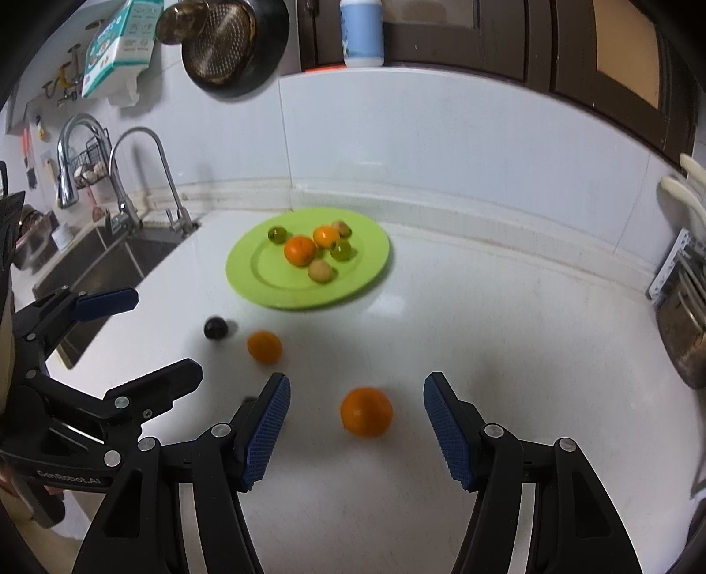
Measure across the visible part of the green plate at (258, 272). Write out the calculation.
Real size ~ 21.8 cm
Edge pixels: (226, 275), (389, 241)
Size in the image = sqrt((389 - 226)**2 + (275 - 241)**2) = 167 px
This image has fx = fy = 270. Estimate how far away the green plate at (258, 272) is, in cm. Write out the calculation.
Depth = focal length * real size / size in the image = 270 * 21.8 / 167 = 35.2 cm
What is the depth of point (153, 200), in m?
0.566
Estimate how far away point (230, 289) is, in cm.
33.0
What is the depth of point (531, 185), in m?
0.309
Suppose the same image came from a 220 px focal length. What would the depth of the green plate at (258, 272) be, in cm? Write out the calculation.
Depth = focal length * real size / size in the image = 220 * 21.8 / 167 = 28.7 cm
